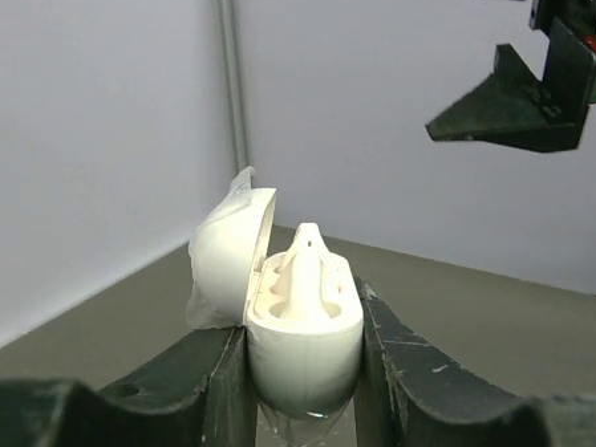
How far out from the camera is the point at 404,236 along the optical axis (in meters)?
0.896

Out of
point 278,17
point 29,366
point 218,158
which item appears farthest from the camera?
point 218,158

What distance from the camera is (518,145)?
0.290m

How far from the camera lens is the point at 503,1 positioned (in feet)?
2.235

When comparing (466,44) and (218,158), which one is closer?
(466,44)

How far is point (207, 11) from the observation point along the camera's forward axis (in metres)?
0.897

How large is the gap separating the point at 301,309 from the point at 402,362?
24 mm

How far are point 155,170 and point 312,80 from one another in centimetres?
30.5

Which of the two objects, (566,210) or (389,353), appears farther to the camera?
(566,210)

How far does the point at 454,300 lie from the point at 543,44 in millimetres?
358

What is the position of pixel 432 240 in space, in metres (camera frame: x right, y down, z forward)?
(0.225, 0.029, 0.869)

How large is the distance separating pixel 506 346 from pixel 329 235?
439 mm

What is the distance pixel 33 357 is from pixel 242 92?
0.578m

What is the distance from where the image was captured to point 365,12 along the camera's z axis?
31.19 inches

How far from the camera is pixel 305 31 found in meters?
0.859

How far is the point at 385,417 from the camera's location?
0.072m

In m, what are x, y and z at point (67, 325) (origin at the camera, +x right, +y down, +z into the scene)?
(-0.311, 0.138, 0.697)

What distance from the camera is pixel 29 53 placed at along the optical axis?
656 mm

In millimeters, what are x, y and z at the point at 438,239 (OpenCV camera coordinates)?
(234, 27, 860)

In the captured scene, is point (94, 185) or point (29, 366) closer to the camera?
point (29, 366)

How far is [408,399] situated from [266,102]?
924 millimetres

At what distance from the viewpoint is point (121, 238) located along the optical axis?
83.0 cm

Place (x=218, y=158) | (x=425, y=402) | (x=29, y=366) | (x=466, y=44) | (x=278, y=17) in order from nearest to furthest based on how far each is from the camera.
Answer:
(x=425, y=402)
(x=29, y=366)
(x=466, y=44)
(x=278, y=17)
(x=218, y=158)
